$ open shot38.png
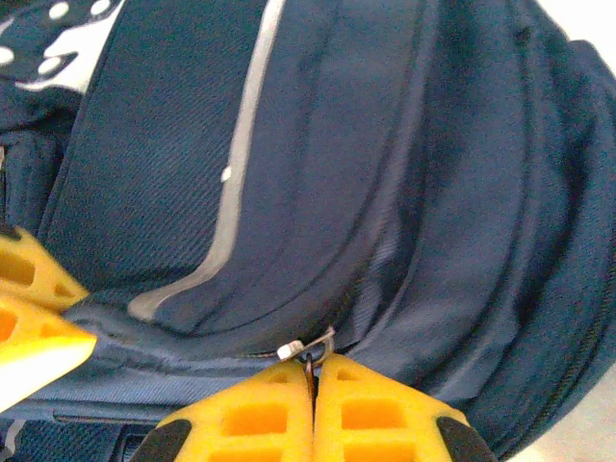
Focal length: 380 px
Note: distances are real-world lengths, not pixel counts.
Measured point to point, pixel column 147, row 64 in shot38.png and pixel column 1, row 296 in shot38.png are 10 centimetres apart.
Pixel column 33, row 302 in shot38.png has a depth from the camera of 11 centimetres.
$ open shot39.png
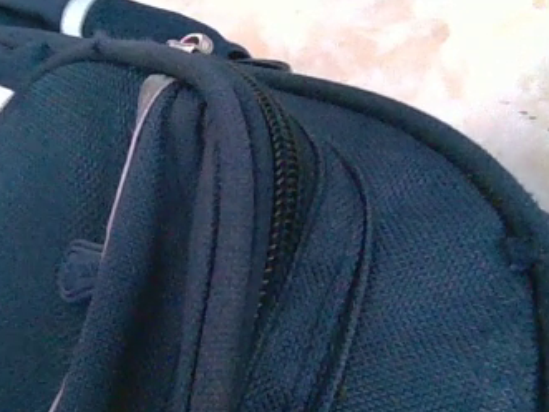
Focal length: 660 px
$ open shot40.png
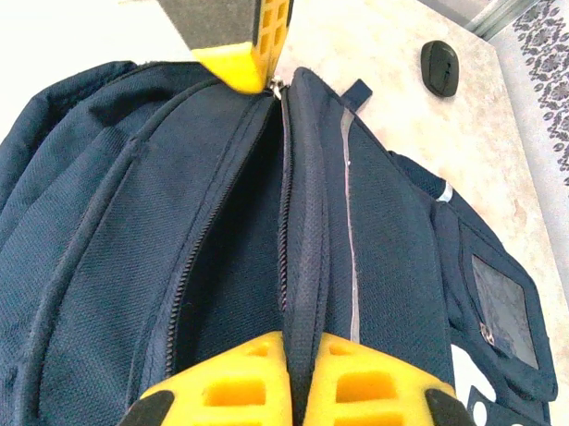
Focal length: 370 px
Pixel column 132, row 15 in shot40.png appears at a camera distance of 33 centimetres.
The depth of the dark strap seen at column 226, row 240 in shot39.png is 9 centimetres.
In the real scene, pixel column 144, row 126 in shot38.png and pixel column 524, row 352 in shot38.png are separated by 16 centimetres, point to point.
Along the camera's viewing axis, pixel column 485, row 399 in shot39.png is 10 centimetres out.
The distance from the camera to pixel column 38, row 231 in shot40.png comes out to 13 centimetres.
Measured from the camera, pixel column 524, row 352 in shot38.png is 13 centimetres away.
